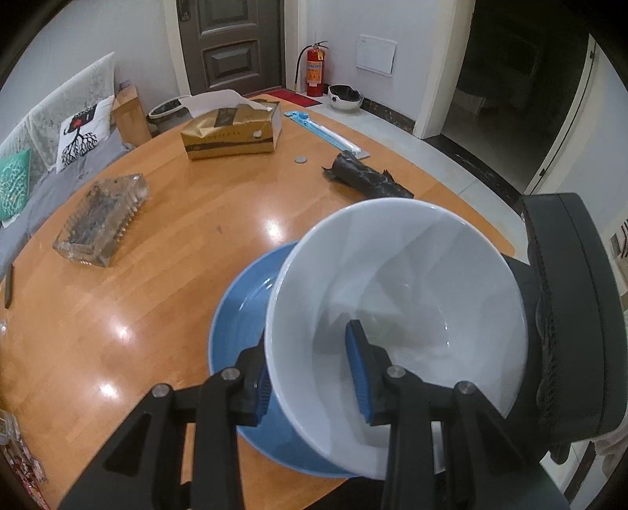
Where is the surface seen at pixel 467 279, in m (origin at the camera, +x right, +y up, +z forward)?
(0.085, -0.008, 0.113)

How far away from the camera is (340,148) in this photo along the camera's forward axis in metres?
0.37

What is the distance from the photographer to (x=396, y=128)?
136.7 cm

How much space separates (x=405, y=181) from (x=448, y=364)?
11.39 inches

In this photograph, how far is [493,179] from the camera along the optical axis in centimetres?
115.4

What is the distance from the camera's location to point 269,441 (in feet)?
0.44

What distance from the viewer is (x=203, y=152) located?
339mm

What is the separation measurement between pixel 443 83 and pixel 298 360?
1.64 m

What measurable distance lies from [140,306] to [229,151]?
27.0 cm

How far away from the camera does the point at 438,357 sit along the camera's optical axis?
0.13m

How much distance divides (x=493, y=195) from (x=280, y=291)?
1.50 metres

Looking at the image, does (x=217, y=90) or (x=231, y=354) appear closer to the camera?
(x=231, y=354)

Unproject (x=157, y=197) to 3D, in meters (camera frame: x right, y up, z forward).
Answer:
(-0.244, 0.106, 0.307)

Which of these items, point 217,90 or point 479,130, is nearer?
point 217,90

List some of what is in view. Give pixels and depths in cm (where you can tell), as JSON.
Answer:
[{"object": "glass ashtray", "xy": [102, 220]}, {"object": "white bowl", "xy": [397, 314], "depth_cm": 13.8}, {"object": "blue plate", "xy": [240, 326], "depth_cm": 18.5}, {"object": "round wooden table", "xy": [157, 275], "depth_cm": 23.7}, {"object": "gold tissue box", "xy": [232, 133], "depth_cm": 31.6}, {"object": "coin", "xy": [300, 159], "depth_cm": 35.0}]

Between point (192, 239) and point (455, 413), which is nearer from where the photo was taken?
point (455, 413)

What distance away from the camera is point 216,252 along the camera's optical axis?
255mm

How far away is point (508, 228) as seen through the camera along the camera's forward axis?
0.93 meters
